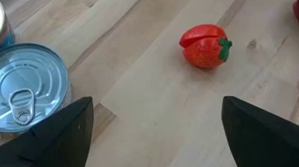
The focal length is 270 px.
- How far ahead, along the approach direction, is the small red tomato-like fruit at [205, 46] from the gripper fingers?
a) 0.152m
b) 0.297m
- a) 0.152m
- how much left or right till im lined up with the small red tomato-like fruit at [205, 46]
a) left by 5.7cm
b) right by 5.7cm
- b) right by 5.7cm
